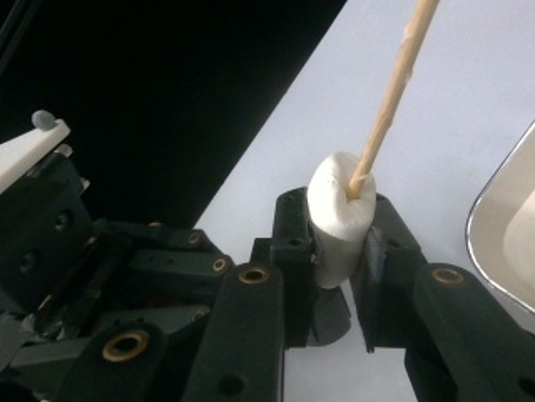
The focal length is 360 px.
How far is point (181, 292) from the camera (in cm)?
14.2
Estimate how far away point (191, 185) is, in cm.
98.7
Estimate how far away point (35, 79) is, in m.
0.815
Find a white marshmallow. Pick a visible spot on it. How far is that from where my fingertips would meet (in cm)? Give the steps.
Where the fingertips would meet: at (322, 222), depth ≈ 11.2 cm
White marshmallow: at (341, 216), depth ≈ 8.8 cm
Forward = object depth - fingertip depth = 8.8 - 11.2 = -2.4 cm
Right of the fingertips ≈ 0.3 cm
Down from the fingertips ≈ -0.3 cm
Straight-line distance = √(forward² + right² + down²) = √((-2.4)² + 0.3² + (-0.3)²) = 2.4 cm
